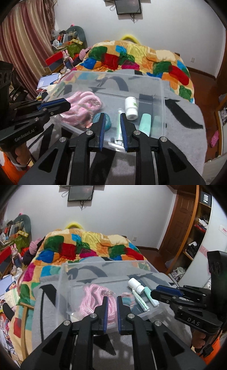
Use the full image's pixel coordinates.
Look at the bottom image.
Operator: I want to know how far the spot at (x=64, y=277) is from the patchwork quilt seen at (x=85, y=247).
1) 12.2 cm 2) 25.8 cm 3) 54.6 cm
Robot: 3
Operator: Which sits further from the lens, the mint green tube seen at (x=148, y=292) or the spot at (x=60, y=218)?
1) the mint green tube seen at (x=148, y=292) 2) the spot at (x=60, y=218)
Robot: 2
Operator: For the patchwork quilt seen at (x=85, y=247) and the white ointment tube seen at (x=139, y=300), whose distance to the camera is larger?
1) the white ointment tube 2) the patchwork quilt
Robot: 2
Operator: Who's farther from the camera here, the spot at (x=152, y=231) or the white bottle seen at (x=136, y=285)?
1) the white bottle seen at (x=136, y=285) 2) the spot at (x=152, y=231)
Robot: 2
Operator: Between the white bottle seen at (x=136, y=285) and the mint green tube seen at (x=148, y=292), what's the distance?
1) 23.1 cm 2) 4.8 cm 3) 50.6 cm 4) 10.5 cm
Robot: 2
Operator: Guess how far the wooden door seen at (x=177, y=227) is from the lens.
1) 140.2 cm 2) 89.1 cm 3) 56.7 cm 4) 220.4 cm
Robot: 1
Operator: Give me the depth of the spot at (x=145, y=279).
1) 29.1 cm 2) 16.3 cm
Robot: 1
